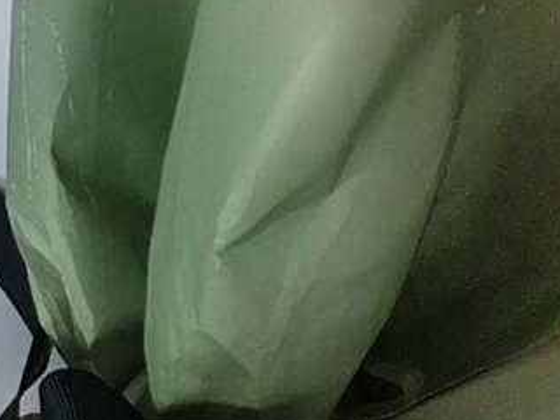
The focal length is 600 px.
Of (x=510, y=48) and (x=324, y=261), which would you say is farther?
(x=510, y=48)

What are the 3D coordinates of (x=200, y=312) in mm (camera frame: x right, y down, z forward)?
(-10, 13, 78)

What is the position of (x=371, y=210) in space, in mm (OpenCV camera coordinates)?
(12, 0, 77)

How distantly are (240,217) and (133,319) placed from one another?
1.81 inches

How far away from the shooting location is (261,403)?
84 millimetres

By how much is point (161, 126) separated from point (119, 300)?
0.036 m

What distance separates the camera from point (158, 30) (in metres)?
0.117

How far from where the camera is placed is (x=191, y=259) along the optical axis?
77mm

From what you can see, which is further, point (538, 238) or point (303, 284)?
point (538, 238)

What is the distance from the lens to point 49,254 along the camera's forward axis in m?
0.109

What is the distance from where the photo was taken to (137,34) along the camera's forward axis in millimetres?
114

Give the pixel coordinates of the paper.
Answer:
(326, 107)

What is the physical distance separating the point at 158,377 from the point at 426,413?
0.055m

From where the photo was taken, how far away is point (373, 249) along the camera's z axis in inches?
3.12

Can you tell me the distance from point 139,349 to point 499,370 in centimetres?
6.9

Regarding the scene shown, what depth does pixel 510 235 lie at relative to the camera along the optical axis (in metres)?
0.113

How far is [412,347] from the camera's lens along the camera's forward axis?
0.381 ft
